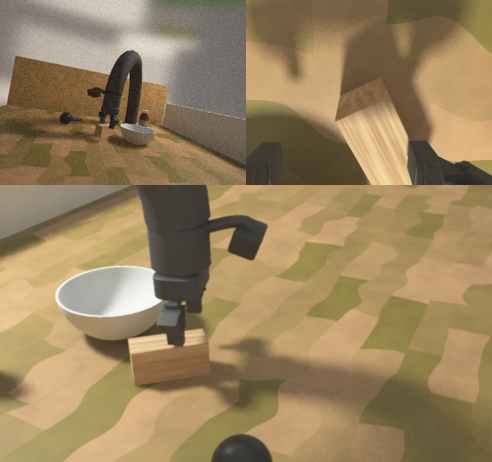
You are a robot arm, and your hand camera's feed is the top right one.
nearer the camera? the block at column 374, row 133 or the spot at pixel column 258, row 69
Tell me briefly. The block at column 374, row 133, by the look of it.
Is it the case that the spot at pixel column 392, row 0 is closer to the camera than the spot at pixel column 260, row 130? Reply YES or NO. YES
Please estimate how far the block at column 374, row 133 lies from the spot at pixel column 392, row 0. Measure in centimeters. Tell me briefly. It's about 9.0 cm.
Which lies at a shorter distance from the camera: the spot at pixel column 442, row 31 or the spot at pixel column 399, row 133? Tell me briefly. It looks like the spot at pixel column 399, row 133 is nearer.
